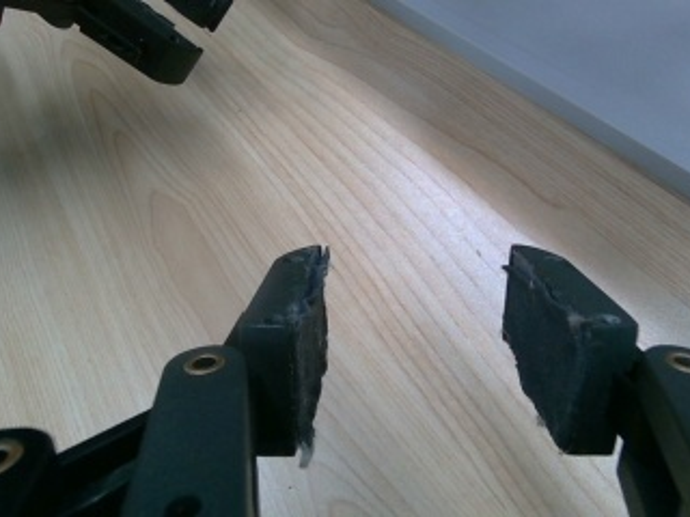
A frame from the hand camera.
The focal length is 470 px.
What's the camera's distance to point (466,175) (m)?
About 0.188 metres
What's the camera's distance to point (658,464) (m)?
About 0.063 metres
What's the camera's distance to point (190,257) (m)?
About 0.224 metres
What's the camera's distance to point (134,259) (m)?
About 0.237 metres
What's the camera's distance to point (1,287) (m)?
About 0.266 metres
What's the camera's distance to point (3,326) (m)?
About 0.254 metres
